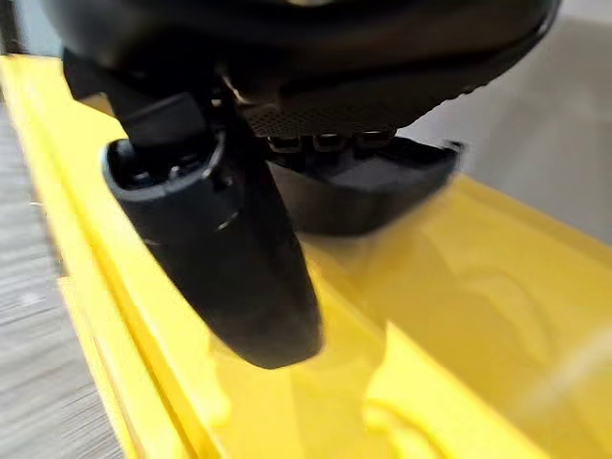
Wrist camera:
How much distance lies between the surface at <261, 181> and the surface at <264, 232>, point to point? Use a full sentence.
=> distance from the surface at <261, 181> to the surface at <264, 232> is roughly 0.011 m
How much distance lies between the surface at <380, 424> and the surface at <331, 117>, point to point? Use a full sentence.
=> distance from the surface at <380, 424> to the surface at <331, 117> is roughly 0.144 m
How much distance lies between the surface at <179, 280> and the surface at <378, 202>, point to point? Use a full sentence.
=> distance from the surface at <179, 280> to the surface at <378, 202> is roughly 0.122 m
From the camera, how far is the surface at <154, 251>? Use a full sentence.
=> The distance between the lens and the surface at <154, 251> is 0.057 m.
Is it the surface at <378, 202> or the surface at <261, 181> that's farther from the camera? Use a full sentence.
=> Ranking the surface at <378, 202> and the surface at <261, 181> by depth, the farther comes out as the surface at <378, 202>.
